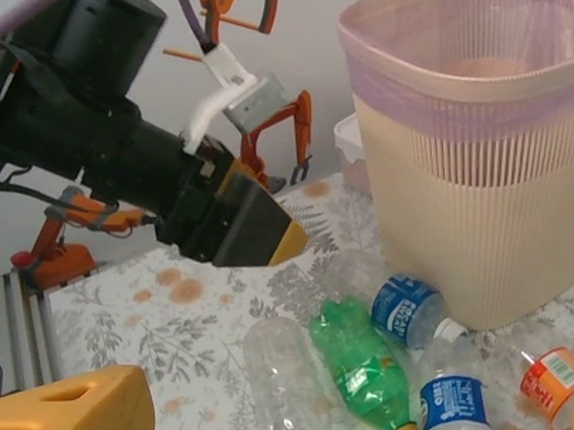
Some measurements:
Depth-wise, along the approach, the green bottle lies in front of the fingers by 298 mm.
The gap from the gripper tips to the bin seen at x=476, y=84 is around 341 mm.
The side-to-side move that centers the gripper on the green bottle is 11 mm to the right.
